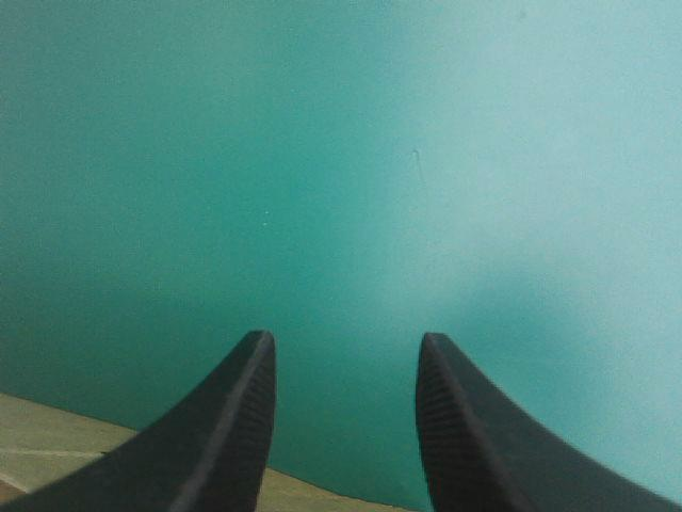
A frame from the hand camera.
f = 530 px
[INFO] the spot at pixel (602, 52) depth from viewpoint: 25.6 centimeters.
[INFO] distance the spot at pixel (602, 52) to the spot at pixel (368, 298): 16.7 centimeters.
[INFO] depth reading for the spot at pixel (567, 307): 25.0 centimeters.
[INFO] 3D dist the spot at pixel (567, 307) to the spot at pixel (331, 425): 13.4 centimeters.
